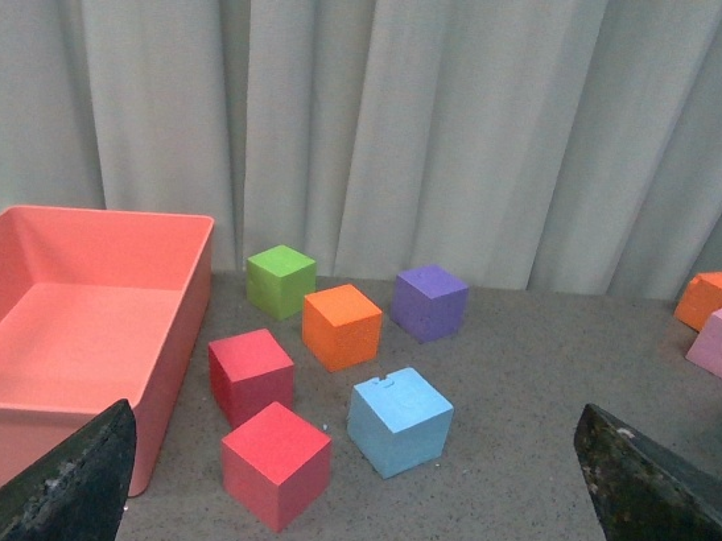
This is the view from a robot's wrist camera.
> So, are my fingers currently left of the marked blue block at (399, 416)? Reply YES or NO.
YES.
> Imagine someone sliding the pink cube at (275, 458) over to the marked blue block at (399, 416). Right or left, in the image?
Right.
